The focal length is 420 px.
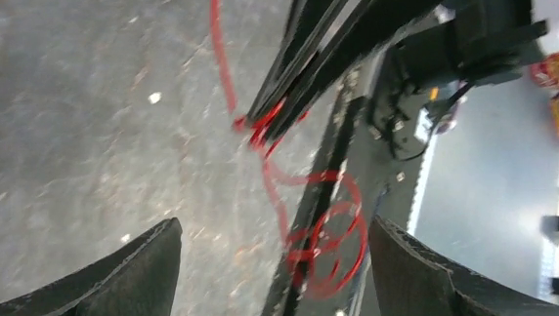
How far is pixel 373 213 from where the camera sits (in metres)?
0.424

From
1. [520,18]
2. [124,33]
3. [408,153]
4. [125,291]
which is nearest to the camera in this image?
[125,291]

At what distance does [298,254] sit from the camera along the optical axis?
361mm

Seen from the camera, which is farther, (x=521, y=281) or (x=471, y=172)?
(x=521, y=281)

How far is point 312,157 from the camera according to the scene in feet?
1.262

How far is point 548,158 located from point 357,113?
502 millimetres

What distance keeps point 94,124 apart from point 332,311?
0.253 metres

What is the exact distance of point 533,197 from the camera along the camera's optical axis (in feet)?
2.221

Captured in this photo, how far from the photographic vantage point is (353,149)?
16.53 inches

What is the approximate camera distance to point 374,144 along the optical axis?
0.440m

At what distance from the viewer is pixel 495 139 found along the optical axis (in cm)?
61.6

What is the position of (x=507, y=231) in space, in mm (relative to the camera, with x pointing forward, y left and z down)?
(606, -333, 108)

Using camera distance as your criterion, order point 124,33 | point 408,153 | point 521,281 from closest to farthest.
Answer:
point 124,33, point 408,153, point 521,281

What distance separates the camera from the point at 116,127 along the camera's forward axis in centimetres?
27.6

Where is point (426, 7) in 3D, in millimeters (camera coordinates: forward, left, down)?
(106, -37, -38)

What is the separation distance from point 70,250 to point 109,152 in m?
0.065

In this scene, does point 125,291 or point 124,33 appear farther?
point 124,33

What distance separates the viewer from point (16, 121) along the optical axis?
0.241 m

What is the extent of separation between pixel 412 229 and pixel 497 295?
1.299ft

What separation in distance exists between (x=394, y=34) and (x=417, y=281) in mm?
64

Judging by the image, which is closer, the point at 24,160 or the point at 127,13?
the point at 24,160

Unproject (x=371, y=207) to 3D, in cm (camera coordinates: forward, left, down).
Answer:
(42.4, -9.3, 5.0)
